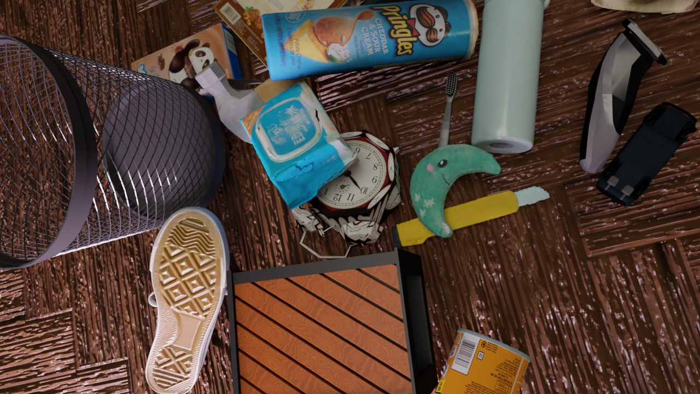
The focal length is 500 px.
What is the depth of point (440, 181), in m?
0.535
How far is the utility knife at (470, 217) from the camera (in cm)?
56.1
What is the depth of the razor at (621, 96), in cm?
52.2
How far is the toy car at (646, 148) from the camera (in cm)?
51.2
